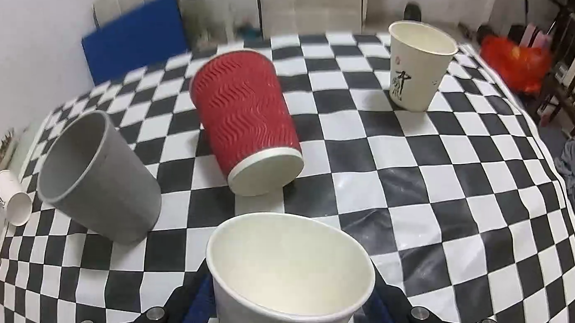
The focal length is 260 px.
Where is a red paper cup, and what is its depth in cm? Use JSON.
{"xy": [237, 95], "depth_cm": 18.4}
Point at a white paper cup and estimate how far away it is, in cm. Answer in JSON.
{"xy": [421, 50], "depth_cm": 18.7}
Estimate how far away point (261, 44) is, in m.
0.351
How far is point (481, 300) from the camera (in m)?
0.161
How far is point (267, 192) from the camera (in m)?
0.219
